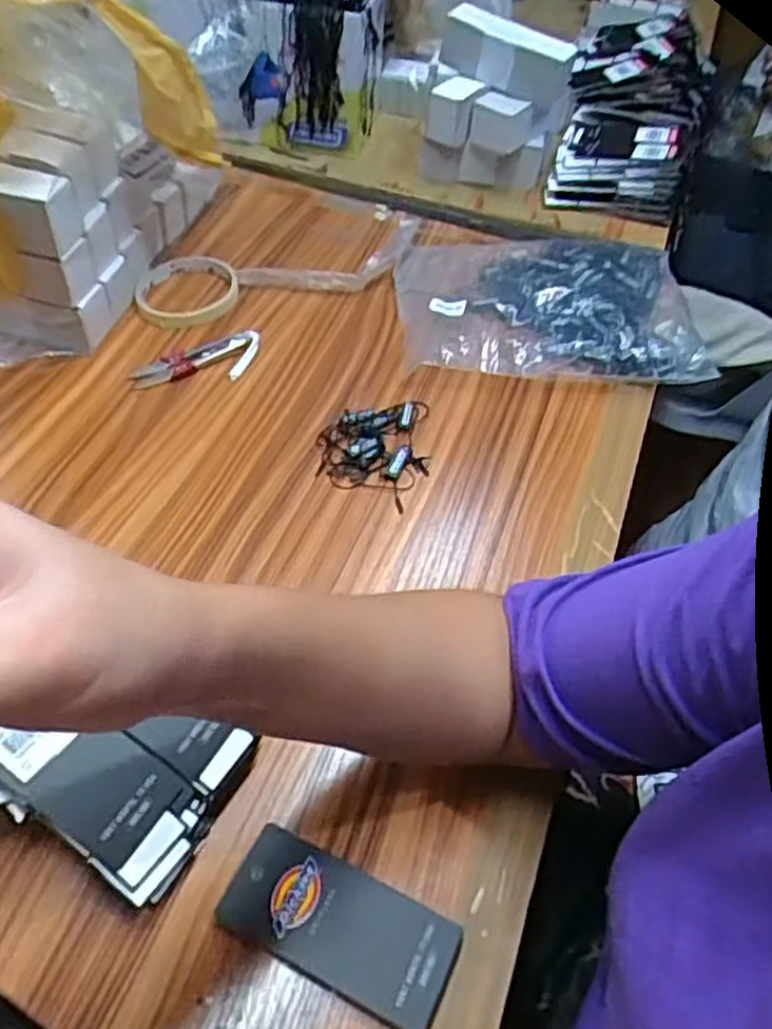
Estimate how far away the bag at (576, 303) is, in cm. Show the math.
Edges: (396, 303), (688, 315)
True span: about 25.5 cm
Apparent span = sqrt((688 - 396)^2 + (315 - 303)^2) = 292 px
Focal length: about 780 px
Depth = focal length * true span / apparent span = 780 * 25.5 / 292 = 68.1 cm
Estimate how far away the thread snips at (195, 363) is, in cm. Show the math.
Edges: (130, 379), (260, 337)
True span: about 10.8 cm
Apparent span = sqrt((260 - 130)^2 + (379 - 337)^2) = 137 px
Depth = focal length * true span / apparent span = 780 * 10.8 / 137 = 61.5 cm
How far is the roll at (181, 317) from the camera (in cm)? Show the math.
Edges: (134, 300), (239, 282)
True span: about 9.2 cm
Apparent span = sqrt((239 - 134)^2 + (300 - 282)^2) = 107 px
Depth = focal length * true span / apparent span = 780 * 9.2 / 107 = 67.1 cm
